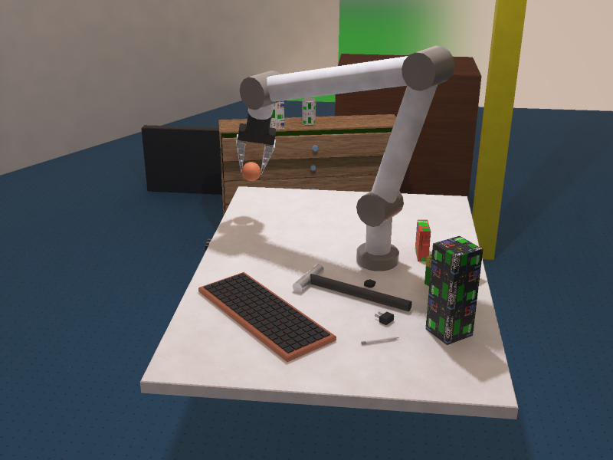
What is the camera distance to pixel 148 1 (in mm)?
5158

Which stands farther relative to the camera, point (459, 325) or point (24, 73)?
point (24, 73)

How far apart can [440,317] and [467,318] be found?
0.059 metres

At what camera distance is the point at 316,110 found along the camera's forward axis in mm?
5957

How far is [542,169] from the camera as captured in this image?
4.745 metres

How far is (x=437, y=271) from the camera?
1526 mm

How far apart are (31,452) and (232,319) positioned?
1154 millimetres

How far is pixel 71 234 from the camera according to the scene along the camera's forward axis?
3.843 m

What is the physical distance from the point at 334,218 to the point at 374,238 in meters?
0.324

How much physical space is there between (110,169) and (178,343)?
335.7cm

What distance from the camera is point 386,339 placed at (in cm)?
156.2

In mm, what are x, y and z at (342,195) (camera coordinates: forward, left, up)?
(2291, -111, 107)

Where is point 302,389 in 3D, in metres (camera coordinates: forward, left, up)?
(1.415, 0.008, -0.309)

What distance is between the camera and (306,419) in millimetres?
2523

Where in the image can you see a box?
[422, 240]

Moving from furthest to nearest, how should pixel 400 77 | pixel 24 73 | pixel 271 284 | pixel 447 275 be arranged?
1. pixel 24 73
2. pixel 271 284
3. pixel 400 77
4. pixel 447 275

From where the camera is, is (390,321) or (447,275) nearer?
(447,275)

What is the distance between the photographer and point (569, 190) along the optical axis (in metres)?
4.415
